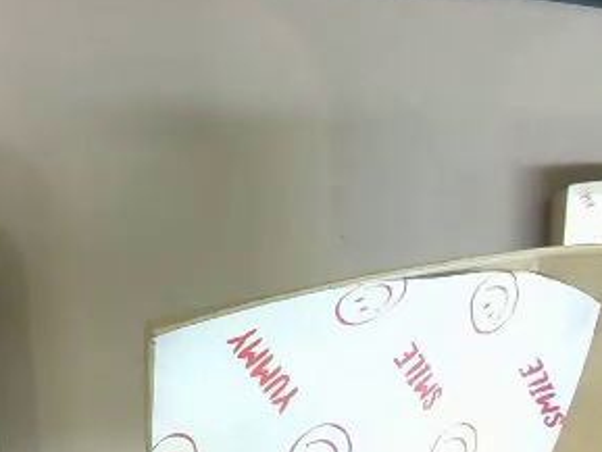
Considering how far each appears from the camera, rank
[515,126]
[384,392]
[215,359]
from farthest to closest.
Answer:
[515,126] → [384,392] → [215,359]

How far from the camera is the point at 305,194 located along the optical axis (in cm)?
35.8

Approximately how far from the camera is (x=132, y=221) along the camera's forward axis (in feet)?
1.130

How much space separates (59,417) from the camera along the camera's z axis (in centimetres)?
35.0

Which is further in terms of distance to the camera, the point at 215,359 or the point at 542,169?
the point at 542,169

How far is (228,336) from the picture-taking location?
0.470 ft

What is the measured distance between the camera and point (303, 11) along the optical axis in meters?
0.346

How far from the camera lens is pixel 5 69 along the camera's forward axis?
0.324 meters

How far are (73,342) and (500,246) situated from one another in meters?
0.220

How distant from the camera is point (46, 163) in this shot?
0.333m

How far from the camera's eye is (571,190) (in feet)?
1.231

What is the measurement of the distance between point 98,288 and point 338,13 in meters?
0.173

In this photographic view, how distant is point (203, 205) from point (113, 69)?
7.5 cm

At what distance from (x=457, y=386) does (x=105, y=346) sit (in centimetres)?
22.2

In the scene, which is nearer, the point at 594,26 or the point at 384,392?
the point at 384,392

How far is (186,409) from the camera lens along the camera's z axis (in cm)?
14.2

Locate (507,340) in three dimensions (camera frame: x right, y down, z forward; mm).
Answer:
(50, 26, 177)

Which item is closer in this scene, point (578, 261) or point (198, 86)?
point (578, 261)

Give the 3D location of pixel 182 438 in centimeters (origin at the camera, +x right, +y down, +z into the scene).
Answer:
(-2.3, 4.2, 14.3)

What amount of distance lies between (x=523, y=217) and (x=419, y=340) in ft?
0.775

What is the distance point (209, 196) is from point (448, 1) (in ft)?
0.500

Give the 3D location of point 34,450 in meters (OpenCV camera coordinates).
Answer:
(-0.133, 0.112, 0.350)

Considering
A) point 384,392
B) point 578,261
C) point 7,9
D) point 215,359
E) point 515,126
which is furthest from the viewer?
point 515,126
